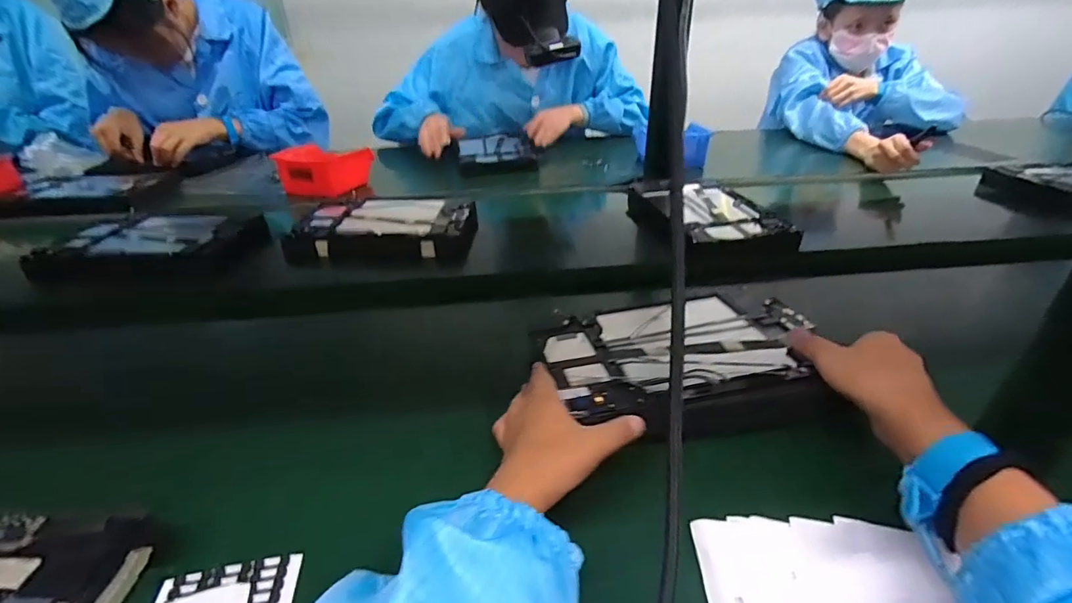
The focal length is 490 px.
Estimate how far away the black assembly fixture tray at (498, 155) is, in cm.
99.4
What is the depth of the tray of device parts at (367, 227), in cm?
70.6
